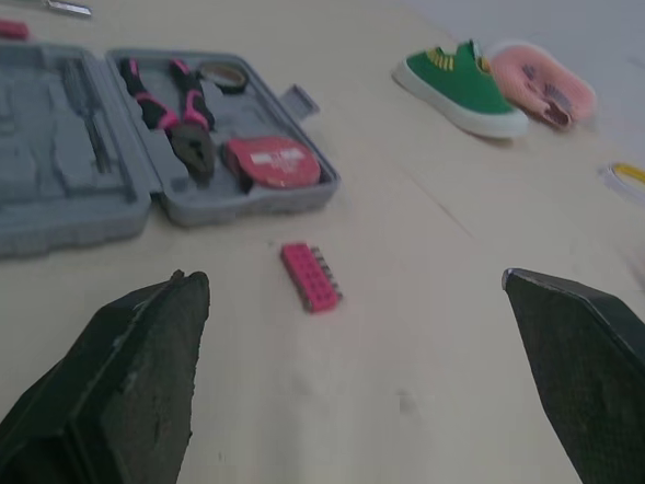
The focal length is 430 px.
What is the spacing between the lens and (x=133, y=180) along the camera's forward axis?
0.246 meters

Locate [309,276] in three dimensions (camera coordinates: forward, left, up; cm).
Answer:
(24.7, 0.7, -2.0)

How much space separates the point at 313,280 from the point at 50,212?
143mm

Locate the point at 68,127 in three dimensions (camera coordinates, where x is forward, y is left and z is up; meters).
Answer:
(0.269, 0.158, 0.071)

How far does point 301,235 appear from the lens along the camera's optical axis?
275mm

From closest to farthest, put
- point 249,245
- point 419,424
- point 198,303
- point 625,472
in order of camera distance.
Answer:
point 625,472, point 198,303, point 419,424, point 249,245

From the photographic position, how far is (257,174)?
28.4 cm

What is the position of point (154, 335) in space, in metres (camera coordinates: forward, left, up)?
(0.068, 0.026, -0.015)

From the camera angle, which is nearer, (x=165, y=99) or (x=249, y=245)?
(x=249, y=245)

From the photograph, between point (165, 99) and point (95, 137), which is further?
point (165, 99)

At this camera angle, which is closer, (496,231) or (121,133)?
(121,133)

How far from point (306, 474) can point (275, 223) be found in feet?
0.488

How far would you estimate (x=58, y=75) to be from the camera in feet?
1.035

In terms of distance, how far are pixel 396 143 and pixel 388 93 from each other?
113mm

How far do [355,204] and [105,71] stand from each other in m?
0.209

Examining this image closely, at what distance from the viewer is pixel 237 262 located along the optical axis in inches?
9.67

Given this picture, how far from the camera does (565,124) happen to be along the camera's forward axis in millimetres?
545

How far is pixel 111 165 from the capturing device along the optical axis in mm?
260

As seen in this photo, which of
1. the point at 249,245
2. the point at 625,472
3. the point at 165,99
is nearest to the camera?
the point at 625,472

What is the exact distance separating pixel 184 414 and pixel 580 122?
64.6 centimetres

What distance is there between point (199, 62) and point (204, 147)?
0.429 feet

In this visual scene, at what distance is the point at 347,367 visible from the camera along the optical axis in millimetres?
217

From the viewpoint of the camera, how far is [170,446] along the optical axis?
7.3cm
